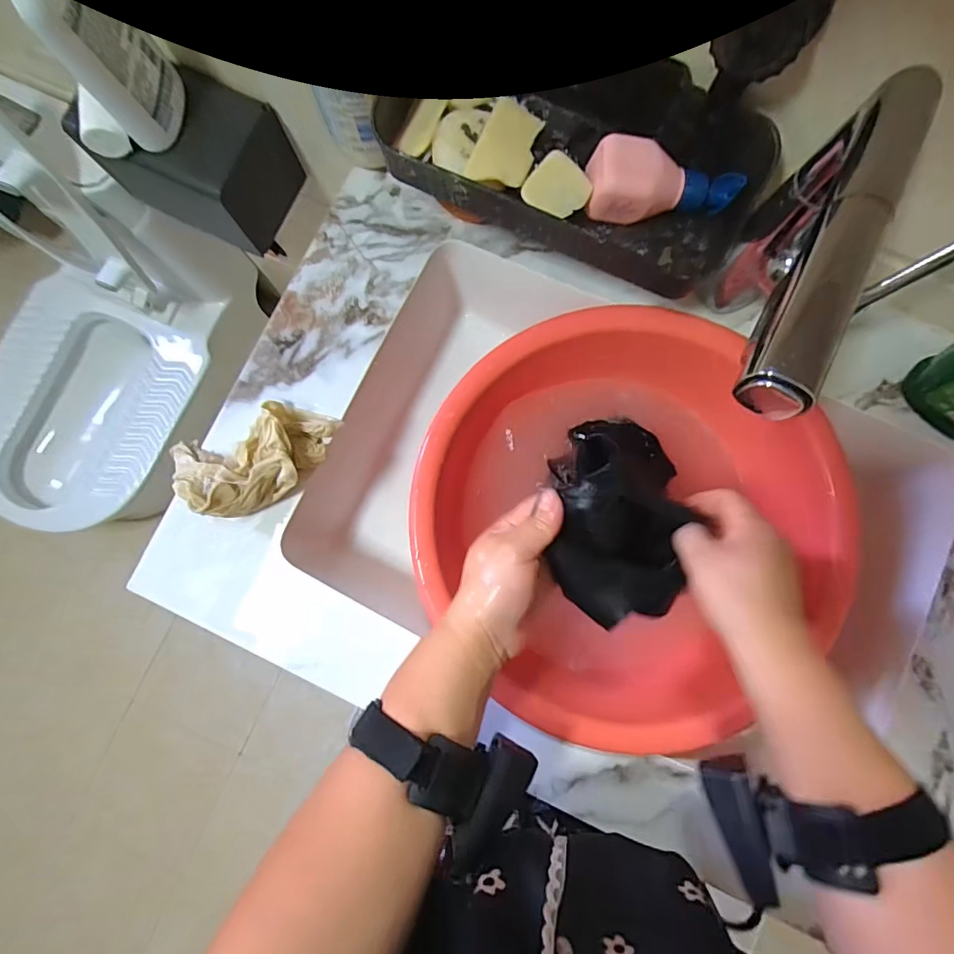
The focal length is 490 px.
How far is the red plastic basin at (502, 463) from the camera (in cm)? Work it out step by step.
Endpoints: (409, 530), (858, 530)
Real span ~ 40.6 cm
Apparent span = 858 - 409 = 449 px
Distance = focal length * real span / apparent span = 490 * 40.6 / 449 = 44.3 cm
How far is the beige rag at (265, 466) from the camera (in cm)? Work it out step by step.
Endpoints: (177, 498), (336, 421)
Real span ~ 13.9 cm
Apparent span = sqrt((336 - 177)**2 + (498 - 421)**2) = 177 px
Distance = focal length * real span / apparent span = 490 * 13.9 / 177 = 38.5 cm
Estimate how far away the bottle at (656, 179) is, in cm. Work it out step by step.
Endpoints: (586, 165), (744, 188)
Real span ~ 11.4 cm
Apparent span = sqrt((744 - 586)**2 + (188 - 165)**2) = 160 px
Distance = focal length * real span / apparent span = 490 * 11.4 / 160 = 34.9 cm
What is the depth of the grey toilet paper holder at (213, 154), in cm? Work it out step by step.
Endpoints: (69, 104), (288, 213)
Real span ~ 28.5 cm
Apparent span = sqrt((288 - 69)**2 + (213 - 104)**2) = 245 px
Distance = focal length * real span / apparent span = 490 * 28.5 / 245 = 57.0 cm
